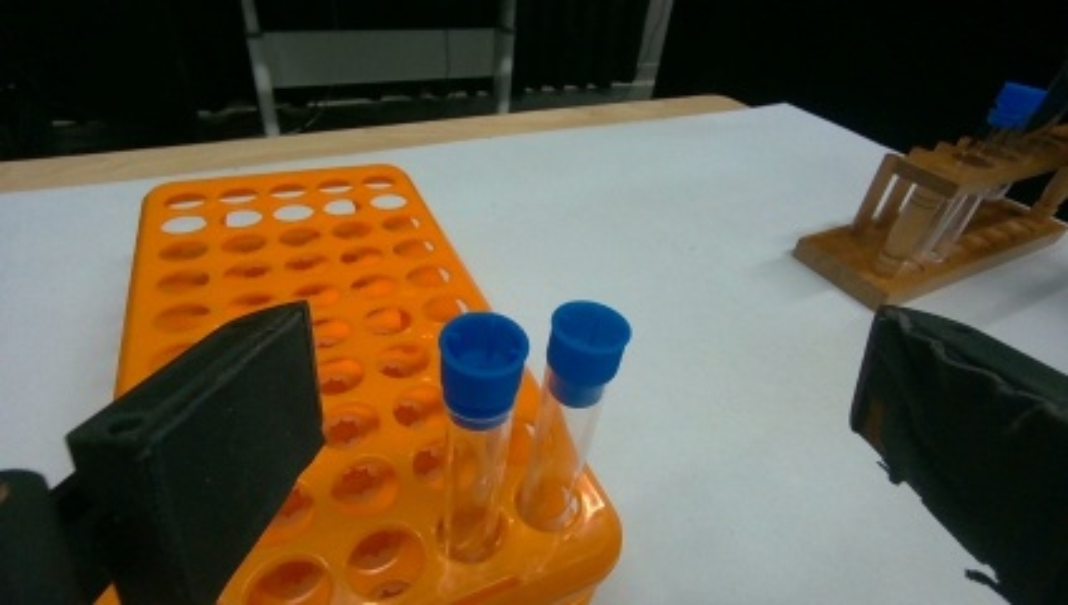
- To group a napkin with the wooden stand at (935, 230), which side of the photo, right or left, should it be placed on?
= right
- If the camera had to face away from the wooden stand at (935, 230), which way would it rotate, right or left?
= left
